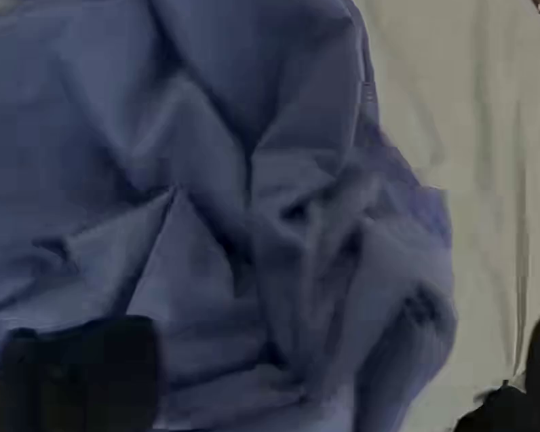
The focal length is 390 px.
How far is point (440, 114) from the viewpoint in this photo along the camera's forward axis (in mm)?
285

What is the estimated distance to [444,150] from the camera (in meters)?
0.281

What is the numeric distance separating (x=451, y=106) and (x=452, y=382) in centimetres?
22.8

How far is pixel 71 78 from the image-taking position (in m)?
0.161

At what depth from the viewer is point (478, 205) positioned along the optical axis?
29.0 centimetres

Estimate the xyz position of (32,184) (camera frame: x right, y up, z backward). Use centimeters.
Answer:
(-10.9, 1.0, -15.7)

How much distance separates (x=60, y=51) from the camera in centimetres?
15.7

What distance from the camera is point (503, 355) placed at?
284 mm

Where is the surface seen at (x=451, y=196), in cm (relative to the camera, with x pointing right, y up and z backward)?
(14.0, 1.2, -27.7)

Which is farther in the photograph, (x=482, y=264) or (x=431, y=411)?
(x=482, y=264)

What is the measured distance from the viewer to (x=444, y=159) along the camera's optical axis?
280 millimetres

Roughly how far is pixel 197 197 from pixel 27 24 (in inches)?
4.72

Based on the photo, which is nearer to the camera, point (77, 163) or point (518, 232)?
point (77, 163)

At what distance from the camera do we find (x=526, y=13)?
417 mm

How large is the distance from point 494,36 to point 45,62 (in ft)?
1.428

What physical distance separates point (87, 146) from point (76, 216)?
33 millimetres

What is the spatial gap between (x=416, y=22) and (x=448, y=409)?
0.325 m

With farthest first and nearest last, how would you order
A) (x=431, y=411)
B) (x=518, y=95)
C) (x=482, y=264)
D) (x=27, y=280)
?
1. (x=518, y=95)
2. (x=482, y=264)
3. (x=431, y=411)
4. (x=27, y=280)

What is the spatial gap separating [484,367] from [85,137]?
323 mm

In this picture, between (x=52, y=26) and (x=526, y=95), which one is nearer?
(x=52, y=26)

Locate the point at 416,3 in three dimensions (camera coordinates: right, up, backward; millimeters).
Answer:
(129, 193, -294)

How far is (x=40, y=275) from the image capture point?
153 mm

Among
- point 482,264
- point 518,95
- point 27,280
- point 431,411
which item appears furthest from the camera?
point 518,95
